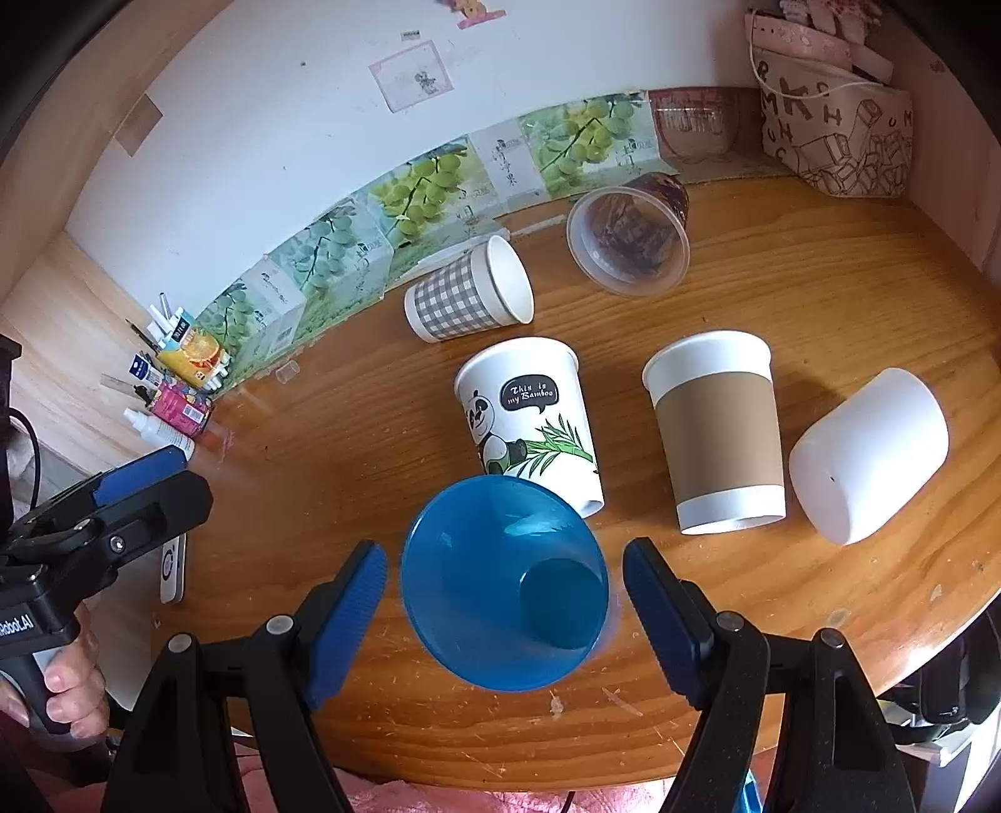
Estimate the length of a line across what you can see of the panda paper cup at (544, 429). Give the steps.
True size ~ 5.7 cm
Edge pixels: (475, 442), (587, 421)
Size in the image = sqrt((587 - 475)**2 + (442 - 421)**2) = 114 px
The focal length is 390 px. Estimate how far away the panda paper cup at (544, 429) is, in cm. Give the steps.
Depth = focal length * true size / size in the image = 390 * 5.7 / 114 = 19.5 cm
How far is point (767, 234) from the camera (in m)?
0.253
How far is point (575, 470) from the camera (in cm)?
17.3
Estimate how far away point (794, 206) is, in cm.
25.8
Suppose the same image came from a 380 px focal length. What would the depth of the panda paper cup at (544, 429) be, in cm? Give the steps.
Depth = focal length * true size / size in the image = 380 * 5.7 / 114 = 19.0 cm
